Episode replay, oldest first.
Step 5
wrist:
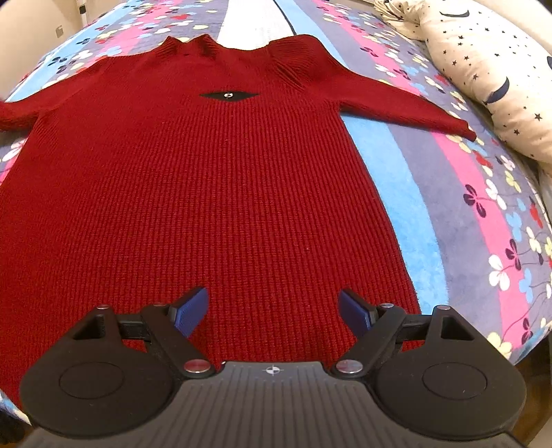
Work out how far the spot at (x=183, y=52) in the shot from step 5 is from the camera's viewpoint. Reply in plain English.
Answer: About 39.4 cm from the camera.
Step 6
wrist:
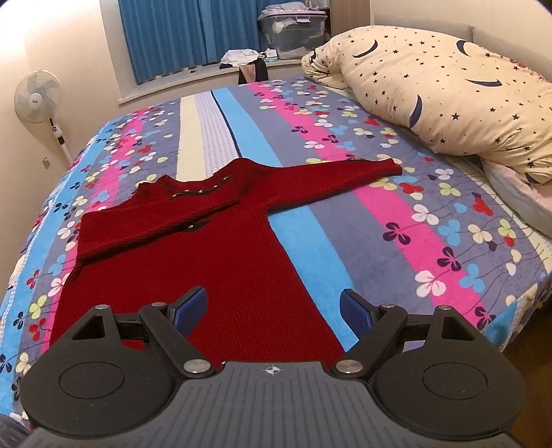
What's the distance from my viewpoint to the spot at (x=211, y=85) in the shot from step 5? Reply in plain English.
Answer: Roughly 34.5 cm.
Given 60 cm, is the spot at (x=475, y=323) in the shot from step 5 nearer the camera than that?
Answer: Yes
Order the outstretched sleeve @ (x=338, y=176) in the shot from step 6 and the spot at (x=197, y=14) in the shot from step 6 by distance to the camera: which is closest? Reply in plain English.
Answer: Should be the outstretched sleeve @ (x=338, y=176) in the shot from step 6.
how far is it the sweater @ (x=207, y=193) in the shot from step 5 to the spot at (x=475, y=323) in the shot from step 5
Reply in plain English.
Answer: approx 35.9 cm
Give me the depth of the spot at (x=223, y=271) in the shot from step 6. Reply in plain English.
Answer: 45.0 cm from the camera.
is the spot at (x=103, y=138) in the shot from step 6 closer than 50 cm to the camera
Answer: No
